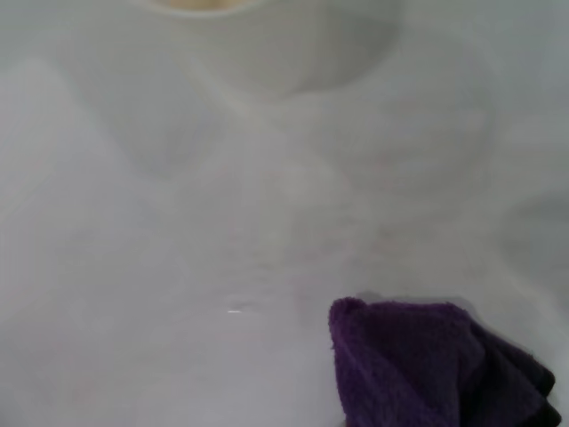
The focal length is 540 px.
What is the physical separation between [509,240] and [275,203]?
0.355 ft

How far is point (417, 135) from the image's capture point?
9.71 inches

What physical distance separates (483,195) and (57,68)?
0.689 ft

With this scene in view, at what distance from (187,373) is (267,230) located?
8.2 cm

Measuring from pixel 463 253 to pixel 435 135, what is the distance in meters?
0.055

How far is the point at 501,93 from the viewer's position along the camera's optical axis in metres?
0.241

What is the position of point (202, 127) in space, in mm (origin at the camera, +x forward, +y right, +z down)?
(259, -42, -42)

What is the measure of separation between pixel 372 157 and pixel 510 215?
0.067 metres

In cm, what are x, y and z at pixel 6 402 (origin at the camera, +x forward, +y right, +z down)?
(27.9, -14.6, 9.7)

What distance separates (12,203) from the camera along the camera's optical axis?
0.891 feet

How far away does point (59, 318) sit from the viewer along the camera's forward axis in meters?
0.275

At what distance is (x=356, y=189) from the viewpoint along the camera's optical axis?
0.251 m

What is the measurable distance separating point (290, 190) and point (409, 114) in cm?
6.5

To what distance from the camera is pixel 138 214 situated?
0.871 feet

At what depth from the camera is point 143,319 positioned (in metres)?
0.269

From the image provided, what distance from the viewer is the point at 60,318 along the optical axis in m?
0.275

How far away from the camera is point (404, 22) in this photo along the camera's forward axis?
0.795ft

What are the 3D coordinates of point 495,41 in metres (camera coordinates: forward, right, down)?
(0.240, 0.090, -0.077)
